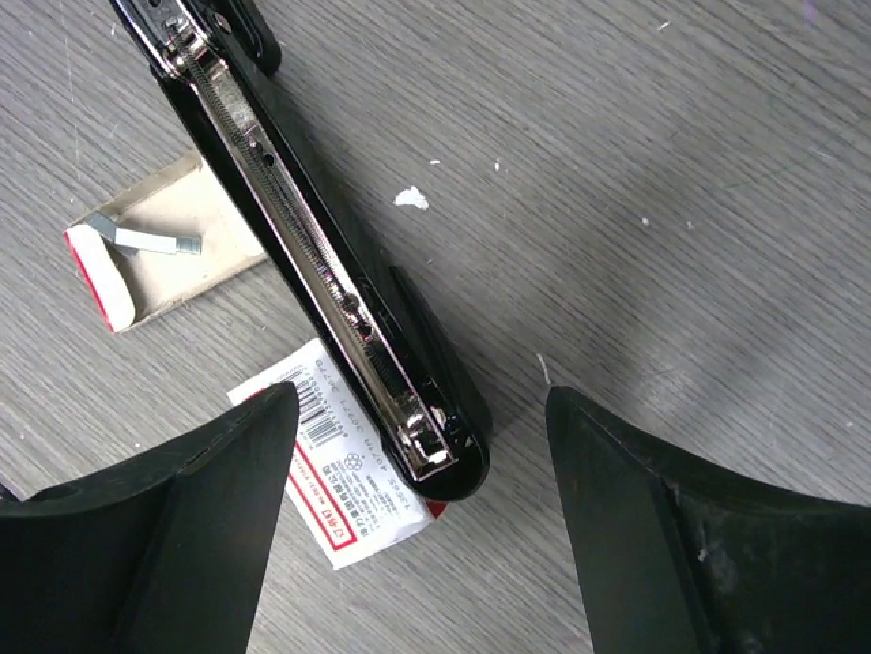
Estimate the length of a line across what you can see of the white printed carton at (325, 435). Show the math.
Actual span ~ 6.7 cm
Opposite edges: (280, 363), (392, 543)
Apparent span = sqrt((392 - 280)**2 + (543 - 363)**2) = 212 px
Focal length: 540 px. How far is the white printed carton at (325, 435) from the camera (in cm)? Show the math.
Distance = focal length * actual span / apparent span = 540 * 6.7 / 212 = 17.1 cm
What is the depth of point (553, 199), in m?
0.154
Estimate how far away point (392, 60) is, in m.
0.158
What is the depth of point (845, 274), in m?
0.141
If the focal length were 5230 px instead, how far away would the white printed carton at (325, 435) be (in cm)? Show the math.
Distance = focal length * actual span / apparent span = 5230 * 6.7 / 212 = 165.3 cm
